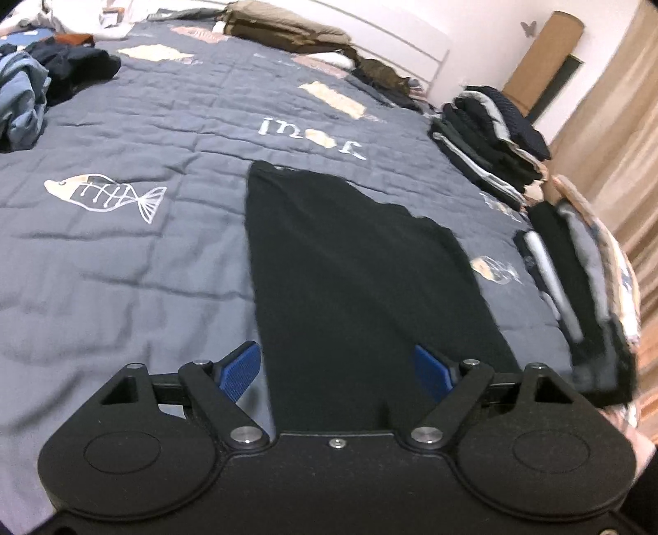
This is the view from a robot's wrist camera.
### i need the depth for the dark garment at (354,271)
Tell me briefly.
Roughly 26.7 centimetres.

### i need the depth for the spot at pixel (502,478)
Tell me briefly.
Roughly 4.2 centimetres.

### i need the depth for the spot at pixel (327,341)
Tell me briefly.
Roughly 21.0 centimetres.

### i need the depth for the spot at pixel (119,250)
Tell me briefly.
Roughly 20.2 centimetres.

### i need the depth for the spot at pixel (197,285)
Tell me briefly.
Roughly 22.1 centimetres.

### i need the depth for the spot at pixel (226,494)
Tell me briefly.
Roughly 4.2 centimetres.

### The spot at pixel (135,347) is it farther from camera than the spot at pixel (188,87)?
no

